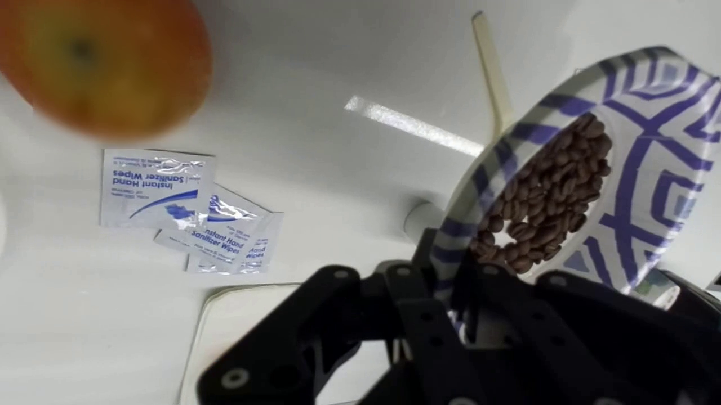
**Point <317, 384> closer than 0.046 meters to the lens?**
No.

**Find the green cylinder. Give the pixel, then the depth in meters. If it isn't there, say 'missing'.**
missing

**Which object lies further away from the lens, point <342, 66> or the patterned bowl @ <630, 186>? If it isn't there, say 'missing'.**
Point <342, 66>.

